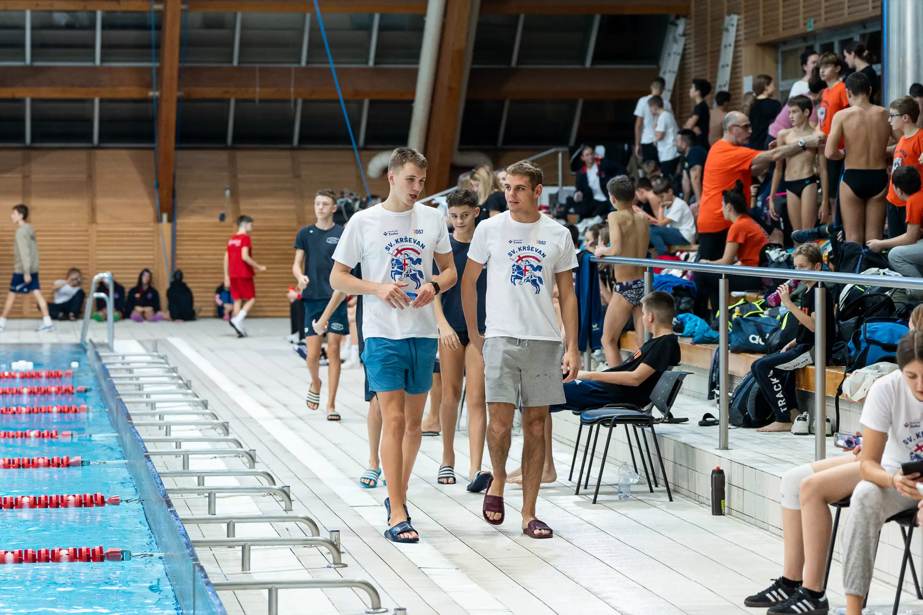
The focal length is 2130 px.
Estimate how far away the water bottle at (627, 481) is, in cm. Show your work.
Edge pixels: (625, 462), (625, 500)
Actual size ≈ 20.2 cm
Size in the image = 500 − 462 = 38 px
Distance from the camera = focal length × actual size / size in the image = 2130 × 20.2 / 38 = 1132.3 cm
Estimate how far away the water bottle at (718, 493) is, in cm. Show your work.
Edge pixels: (717, 466), (717, 515)
Actual size ≈ 24.1 cm
Size in the image = 515 − 466 = 49 px
Distance from the camera = focal length × actual size / size in the image = 2130 × 24.1 / 49 = 1047.6 cm
